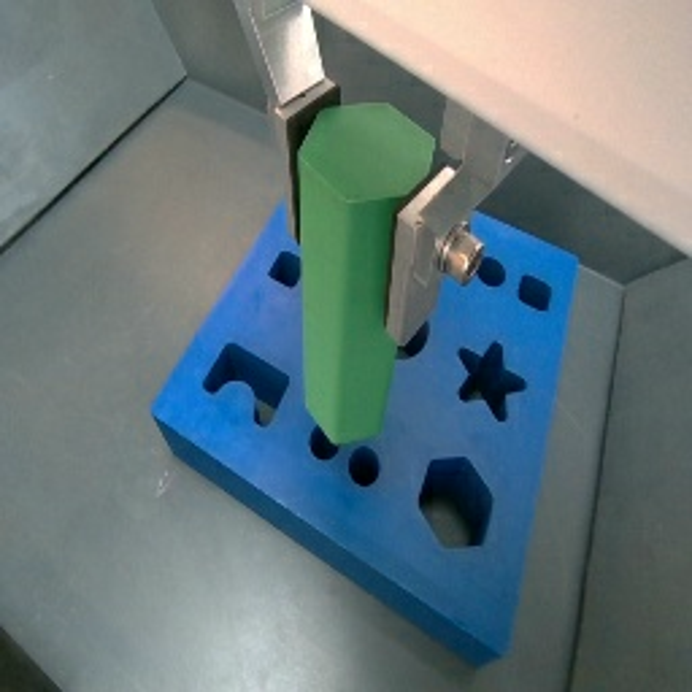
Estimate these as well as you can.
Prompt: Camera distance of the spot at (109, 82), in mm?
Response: Around 455mm

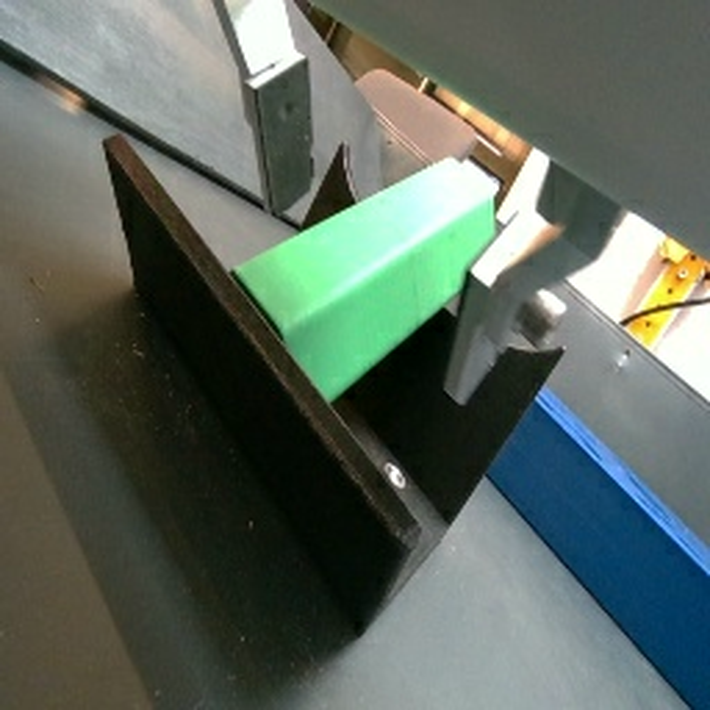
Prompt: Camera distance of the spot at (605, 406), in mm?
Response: Around 522mm

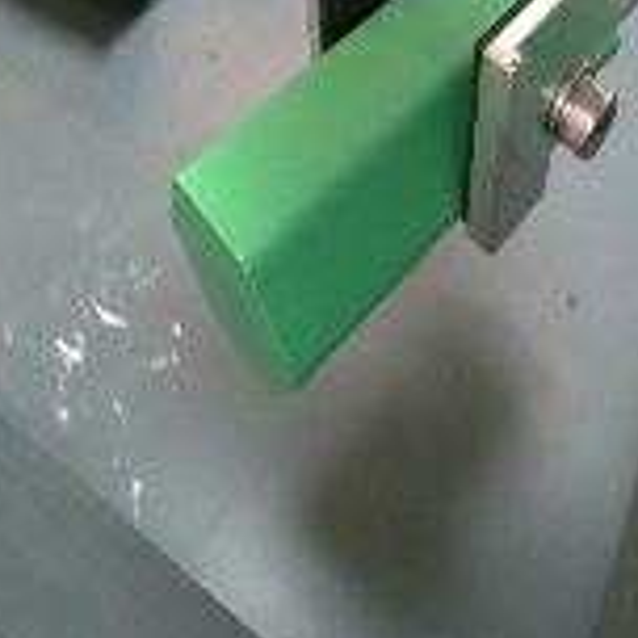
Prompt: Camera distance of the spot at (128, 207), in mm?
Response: Around 259mm

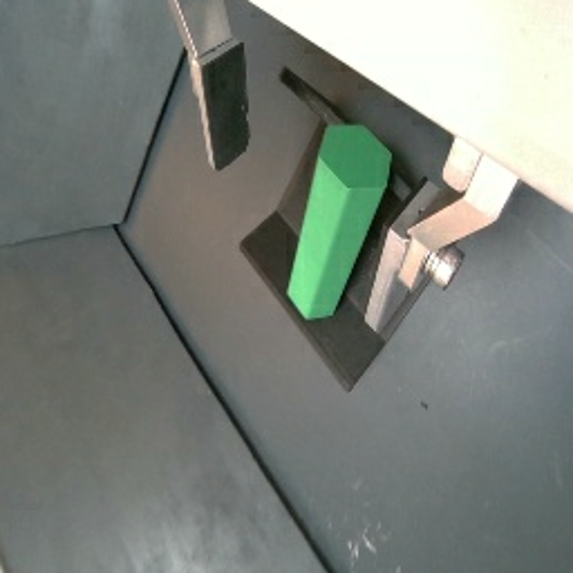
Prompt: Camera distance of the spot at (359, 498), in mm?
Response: Around 284mm

